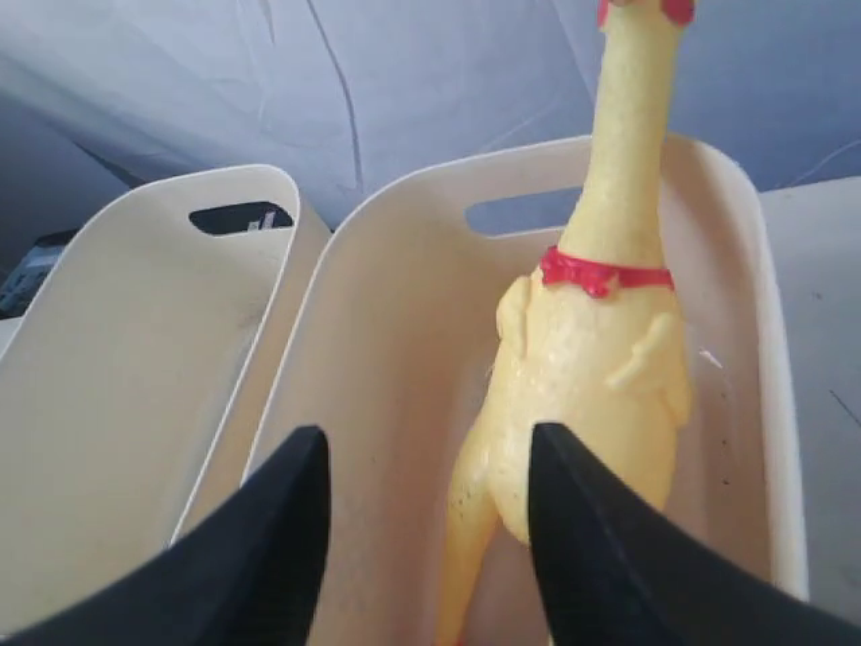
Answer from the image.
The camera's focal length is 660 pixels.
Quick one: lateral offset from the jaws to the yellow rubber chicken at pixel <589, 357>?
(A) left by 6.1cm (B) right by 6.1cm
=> (B)
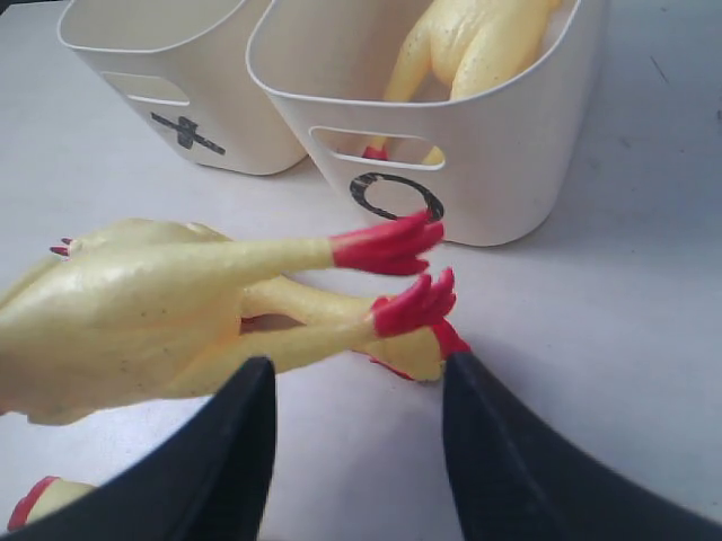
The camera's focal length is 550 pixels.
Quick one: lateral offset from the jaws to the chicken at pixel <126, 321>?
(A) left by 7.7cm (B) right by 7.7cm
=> (A)
